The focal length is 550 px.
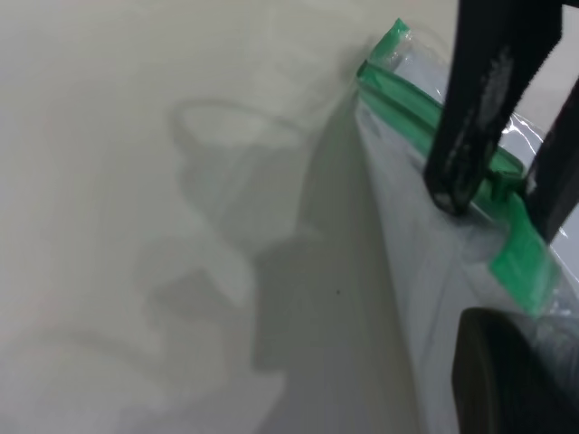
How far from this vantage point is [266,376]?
0.211m

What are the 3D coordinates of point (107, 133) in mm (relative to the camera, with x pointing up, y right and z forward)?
(42, -86, 256)

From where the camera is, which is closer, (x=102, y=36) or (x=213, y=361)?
(x=213, y=361)

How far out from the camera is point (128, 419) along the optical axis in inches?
7.35

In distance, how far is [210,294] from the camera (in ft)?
0.737

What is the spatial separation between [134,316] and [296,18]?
0.227 m

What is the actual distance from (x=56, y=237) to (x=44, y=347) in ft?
0.150

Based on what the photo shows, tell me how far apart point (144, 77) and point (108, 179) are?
0.069 meters

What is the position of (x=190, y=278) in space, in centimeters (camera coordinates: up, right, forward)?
(-2.3, -4.3, 22.6)

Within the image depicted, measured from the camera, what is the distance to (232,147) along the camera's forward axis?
275 millimetres

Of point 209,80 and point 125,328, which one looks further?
point 209,80

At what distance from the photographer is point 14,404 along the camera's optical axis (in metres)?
0.181

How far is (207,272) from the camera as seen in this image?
230 mm

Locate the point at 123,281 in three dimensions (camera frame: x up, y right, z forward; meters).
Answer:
(-0.023, -0.067, 0.217)

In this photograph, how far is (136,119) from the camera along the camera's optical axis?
10.47 inches

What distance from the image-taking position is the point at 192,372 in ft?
0.668

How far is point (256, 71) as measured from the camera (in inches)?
12.33

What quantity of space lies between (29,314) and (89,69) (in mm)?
133

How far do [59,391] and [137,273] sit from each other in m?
0.052

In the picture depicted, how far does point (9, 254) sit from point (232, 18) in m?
0.196

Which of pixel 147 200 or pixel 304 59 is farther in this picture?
pixel 304 59
